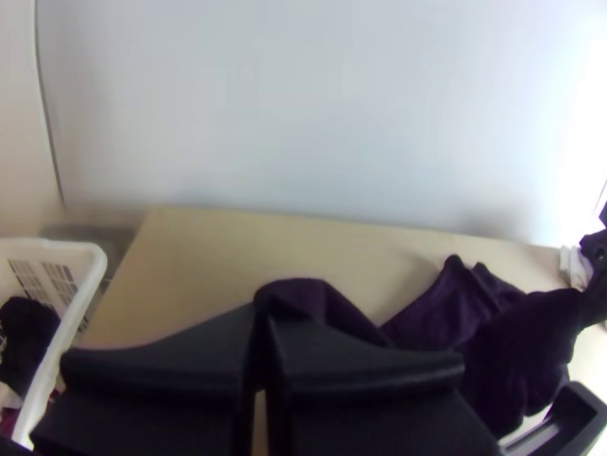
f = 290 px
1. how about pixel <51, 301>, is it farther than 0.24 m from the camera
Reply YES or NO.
YES.
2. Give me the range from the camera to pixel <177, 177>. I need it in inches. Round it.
23 in.
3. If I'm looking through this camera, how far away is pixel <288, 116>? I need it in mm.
532 mm.
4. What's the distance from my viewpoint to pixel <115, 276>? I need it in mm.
352 mm.
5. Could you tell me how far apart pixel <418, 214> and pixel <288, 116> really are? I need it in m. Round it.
0.39 m.
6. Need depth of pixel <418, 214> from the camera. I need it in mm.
688 mm.
